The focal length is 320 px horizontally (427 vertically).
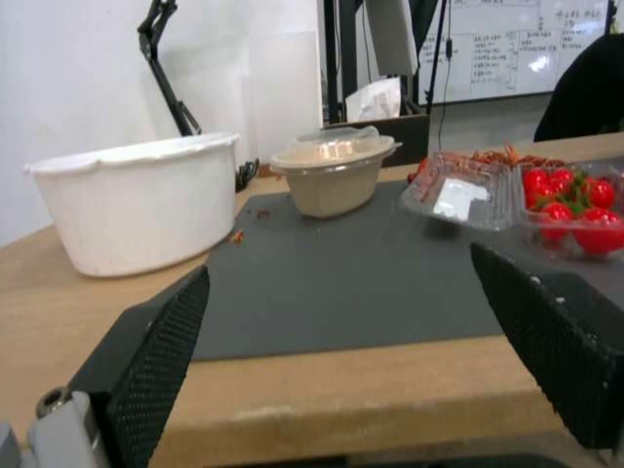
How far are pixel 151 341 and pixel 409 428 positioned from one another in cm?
13.6

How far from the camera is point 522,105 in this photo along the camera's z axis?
2.686m

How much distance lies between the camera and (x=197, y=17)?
0.711m

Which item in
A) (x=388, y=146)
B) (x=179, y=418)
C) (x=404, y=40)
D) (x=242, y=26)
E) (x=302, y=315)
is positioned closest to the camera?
(x=179, y=418)

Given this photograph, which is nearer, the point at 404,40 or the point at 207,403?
the point at 207,403

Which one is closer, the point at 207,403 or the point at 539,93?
the point at 207,403

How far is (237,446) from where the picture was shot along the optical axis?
6.51 inches

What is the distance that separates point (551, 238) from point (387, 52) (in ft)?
4.297

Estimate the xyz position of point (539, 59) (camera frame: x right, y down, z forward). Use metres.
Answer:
(1.797, -1.038, 2.480)

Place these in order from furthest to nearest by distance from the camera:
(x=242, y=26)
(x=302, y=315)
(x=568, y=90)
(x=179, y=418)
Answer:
1. (x=568, y=90)
2. (x=242, y=26)
3. (x=302, y=315)
4. (x=179, y=418)

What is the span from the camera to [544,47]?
2.460 m

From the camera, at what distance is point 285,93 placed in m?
0.714

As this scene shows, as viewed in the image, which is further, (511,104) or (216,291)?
(511,104)

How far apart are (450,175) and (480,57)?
249.7 centimetres

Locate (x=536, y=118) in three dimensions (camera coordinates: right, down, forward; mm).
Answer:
(1945, -757, 2723)

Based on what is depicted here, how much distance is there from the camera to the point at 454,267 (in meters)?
0.276

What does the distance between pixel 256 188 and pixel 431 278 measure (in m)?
0.439

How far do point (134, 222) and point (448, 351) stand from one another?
0.943ft

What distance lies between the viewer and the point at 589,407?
72 mm

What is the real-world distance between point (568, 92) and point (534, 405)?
2025 mm

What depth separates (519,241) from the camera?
0.301 metres

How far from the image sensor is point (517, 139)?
2.756 metres

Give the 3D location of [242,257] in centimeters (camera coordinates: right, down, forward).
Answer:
(-7.4, 1.8, 34.3)
